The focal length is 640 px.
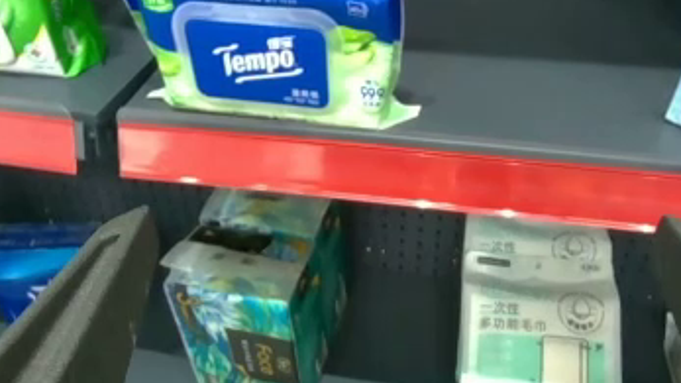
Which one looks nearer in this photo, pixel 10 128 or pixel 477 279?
pixel 10 128

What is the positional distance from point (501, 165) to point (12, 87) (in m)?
0.367

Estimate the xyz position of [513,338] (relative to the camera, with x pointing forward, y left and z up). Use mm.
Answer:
(679, -189, -159)

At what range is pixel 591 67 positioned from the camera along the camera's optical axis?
1.694ft

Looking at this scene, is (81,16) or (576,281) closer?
(81,16)

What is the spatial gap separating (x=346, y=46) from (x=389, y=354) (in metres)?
0.459

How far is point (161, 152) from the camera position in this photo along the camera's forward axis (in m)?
0.471

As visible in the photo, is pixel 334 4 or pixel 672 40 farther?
pixel 672 40

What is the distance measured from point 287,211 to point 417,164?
298 millimetres

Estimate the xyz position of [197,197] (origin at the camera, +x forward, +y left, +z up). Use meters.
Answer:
(0.811, 0.174, -0.009)

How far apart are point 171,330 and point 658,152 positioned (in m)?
0.609

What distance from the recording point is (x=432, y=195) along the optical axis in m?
0.435

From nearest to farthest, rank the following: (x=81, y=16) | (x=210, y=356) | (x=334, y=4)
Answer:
(x=334, y=4) → (x=81, y=16) → (x=210, y=356)

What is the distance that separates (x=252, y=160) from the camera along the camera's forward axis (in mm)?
459

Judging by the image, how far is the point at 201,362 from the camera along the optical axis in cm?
68.8

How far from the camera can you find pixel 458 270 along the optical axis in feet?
2.805

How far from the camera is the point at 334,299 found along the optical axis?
771mm

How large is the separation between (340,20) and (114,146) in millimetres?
197

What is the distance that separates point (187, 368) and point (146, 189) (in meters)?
0.231

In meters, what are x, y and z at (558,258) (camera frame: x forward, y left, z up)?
(0.734, -0.254, -0.078)

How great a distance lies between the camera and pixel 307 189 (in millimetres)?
454

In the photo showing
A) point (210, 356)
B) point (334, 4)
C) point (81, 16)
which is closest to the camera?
point (334, 4)

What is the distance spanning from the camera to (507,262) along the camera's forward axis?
0.730 meters
